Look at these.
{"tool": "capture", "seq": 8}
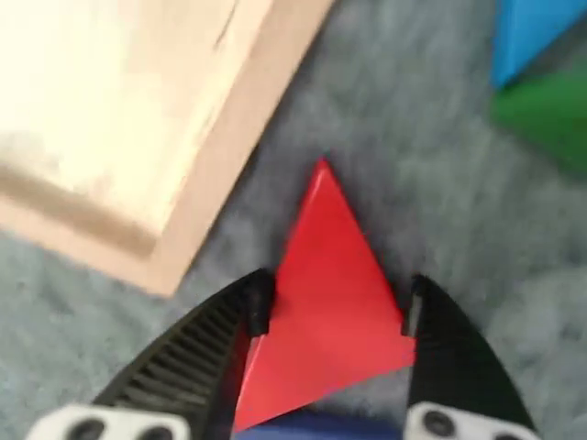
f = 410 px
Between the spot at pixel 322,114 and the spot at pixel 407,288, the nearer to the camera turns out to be the spot at pixel 322,114.
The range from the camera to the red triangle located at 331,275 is 111 mm.
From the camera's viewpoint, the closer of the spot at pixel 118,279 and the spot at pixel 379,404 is the spot at pixel 118,279.
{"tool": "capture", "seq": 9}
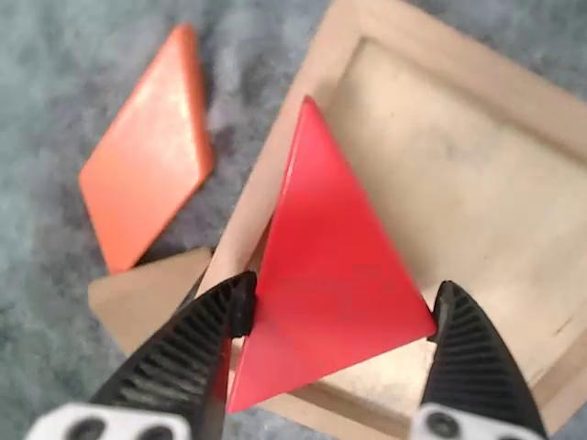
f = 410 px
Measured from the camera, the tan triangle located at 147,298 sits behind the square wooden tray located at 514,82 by 27 mm.
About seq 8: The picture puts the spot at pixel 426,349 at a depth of 94 mm.
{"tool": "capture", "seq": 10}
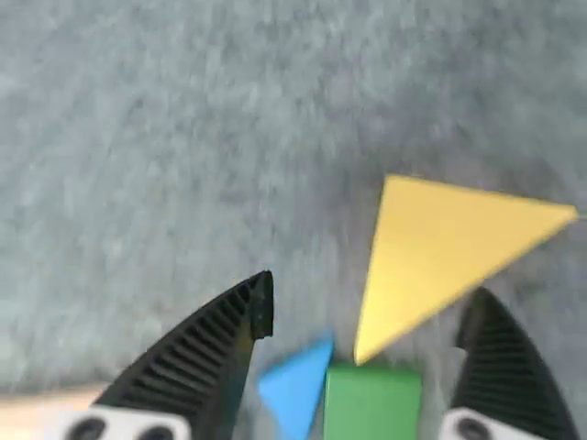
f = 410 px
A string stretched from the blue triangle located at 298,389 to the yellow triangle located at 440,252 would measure 77 mm.
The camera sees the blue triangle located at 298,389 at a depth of 161 mm.
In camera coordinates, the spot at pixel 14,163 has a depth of 168 mm.
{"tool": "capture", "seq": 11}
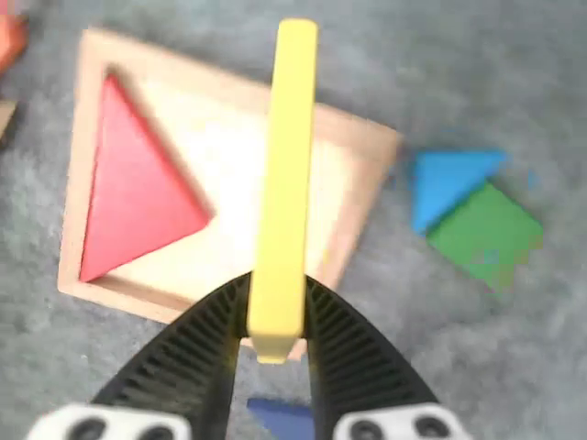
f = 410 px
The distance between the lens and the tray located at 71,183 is 173 mm.
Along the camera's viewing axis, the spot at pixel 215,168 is 177 mm out.
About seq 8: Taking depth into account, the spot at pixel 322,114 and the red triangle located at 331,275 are 42 mm apart.
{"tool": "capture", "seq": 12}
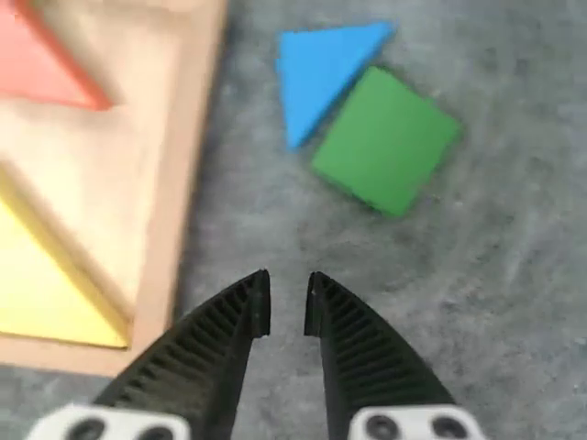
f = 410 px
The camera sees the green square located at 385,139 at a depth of 130 mm.
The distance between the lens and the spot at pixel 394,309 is 151 mm.
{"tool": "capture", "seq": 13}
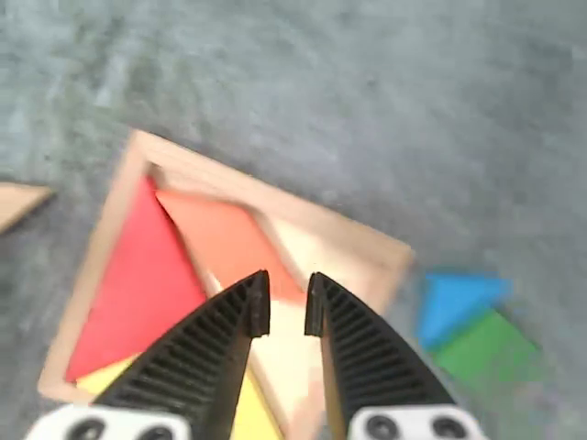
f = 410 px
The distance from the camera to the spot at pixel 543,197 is 182 mm.
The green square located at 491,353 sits 188 mm from the camera.
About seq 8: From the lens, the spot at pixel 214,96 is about 95 mm away.
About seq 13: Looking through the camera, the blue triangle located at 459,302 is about 182 mm away.
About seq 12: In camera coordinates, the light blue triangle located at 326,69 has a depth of 124 mm.
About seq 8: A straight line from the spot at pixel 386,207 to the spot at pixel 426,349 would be 37 mm long.
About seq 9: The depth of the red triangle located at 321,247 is 103 mm.
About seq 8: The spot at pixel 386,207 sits 110 mm from the camera.
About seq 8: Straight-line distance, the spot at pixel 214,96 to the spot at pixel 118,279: 64 mm.
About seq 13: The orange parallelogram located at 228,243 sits 171 mm from the camera.
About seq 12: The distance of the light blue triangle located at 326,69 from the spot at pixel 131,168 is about 67 mm.
